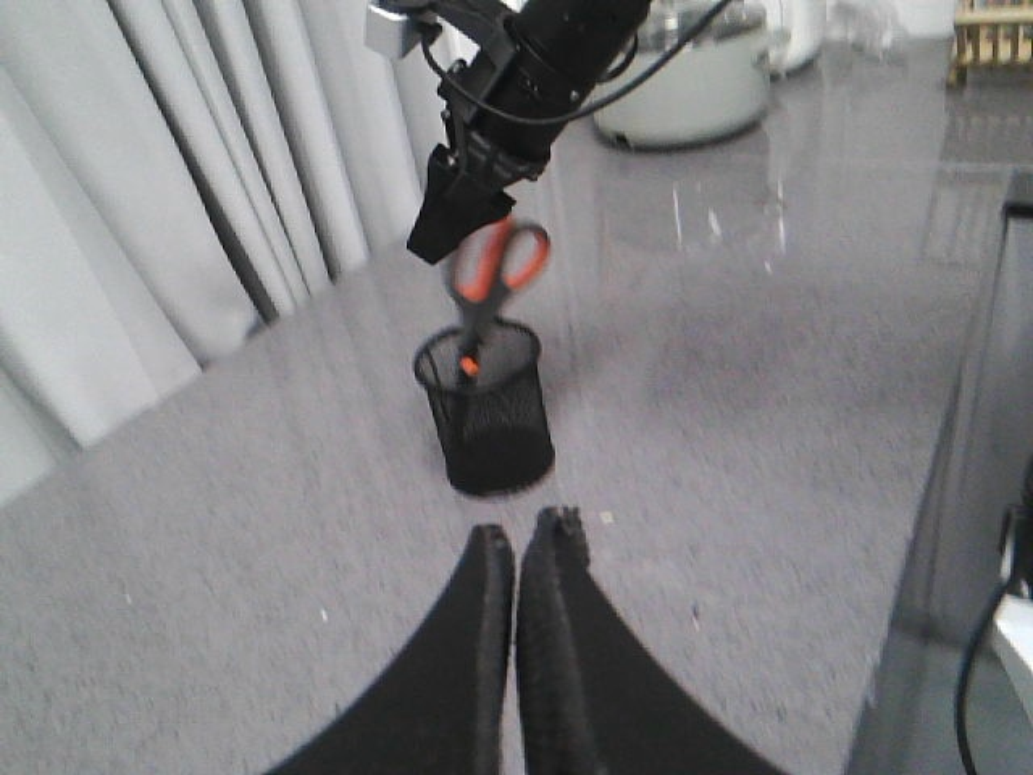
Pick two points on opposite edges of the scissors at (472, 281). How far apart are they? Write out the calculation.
Real size ≈ 4.4 cm
Opposite edges: (447, 265), (504, 301)
Size in pixels = √((504 − 447)² + (301 − 265)²) = 67 px
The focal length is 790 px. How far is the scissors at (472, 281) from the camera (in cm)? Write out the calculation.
Depth = focal length × real size ÷ size in pixels = 790 × 4.4 ÷ 67 = 51.9 cm
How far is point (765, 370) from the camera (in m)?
0.636
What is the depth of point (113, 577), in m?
0.548
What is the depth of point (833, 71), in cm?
128.3
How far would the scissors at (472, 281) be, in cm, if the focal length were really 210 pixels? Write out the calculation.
Depth = focal length × real size ÷ size in pixels = 210 × 4.4 ÷ 67 = 13.8 cm
